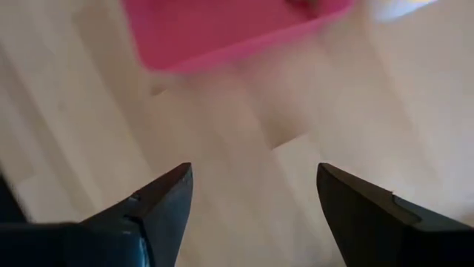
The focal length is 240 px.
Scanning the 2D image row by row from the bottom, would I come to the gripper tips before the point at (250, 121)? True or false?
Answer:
True.
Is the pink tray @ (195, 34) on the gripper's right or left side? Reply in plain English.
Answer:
For alignment with the pink tray @ (195, 34), the direction of travel is left.
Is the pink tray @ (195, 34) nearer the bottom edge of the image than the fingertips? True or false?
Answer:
False.
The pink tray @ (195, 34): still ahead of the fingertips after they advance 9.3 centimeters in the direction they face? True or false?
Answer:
True.
